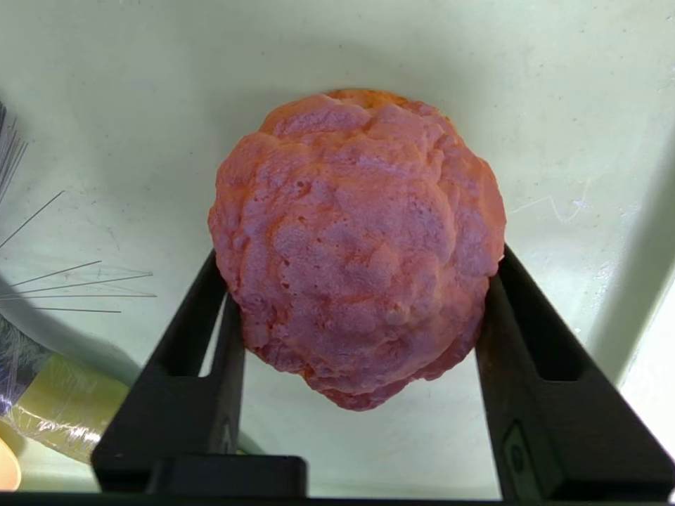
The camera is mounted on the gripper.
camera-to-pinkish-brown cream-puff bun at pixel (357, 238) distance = 8.9 cm
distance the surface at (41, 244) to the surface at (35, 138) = 3.6 cm
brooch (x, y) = not visible
